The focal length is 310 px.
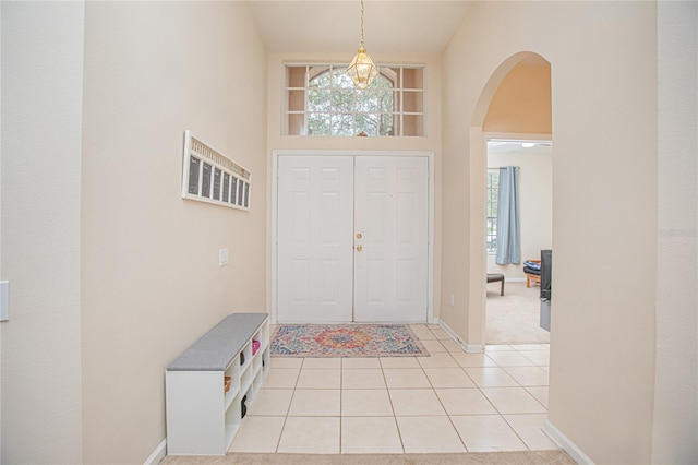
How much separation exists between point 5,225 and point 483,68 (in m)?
3.11

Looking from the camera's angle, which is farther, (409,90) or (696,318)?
(409,90)

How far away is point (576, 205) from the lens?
1.56 m

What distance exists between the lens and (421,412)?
6.48 feet

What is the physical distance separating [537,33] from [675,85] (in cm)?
103

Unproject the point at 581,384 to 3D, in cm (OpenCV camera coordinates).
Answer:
(116, 76, 152)

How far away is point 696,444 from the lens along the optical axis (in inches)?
42.0

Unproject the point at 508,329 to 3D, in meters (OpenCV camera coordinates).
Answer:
(1.89, 1.14, 3.63)

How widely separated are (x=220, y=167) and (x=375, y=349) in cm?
215

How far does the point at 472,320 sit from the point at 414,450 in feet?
5.13

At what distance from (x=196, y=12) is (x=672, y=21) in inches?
90.3

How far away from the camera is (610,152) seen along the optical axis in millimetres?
1354

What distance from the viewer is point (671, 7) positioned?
3.64 feet

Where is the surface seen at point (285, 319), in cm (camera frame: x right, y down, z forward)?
(-79, 107, 378)

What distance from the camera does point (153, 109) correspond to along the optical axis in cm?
144

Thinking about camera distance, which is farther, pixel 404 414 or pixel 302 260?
pixel 302 260

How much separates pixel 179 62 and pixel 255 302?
231 centimetres

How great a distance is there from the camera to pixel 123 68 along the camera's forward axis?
4.08 feet

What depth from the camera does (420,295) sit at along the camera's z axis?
12.5 feet

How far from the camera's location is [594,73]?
1.43 metres

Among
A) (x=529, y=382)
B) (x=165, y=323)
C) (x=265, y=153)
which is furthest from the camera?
(x=265, y=153)

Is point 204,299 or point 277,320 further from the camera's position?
point 277,320

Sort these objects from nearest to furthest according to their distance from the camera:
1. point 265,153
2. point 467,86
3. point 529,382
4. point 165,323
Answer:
1. point 165,323
2. point 529,382
3. point 467,86
4. point 265,153
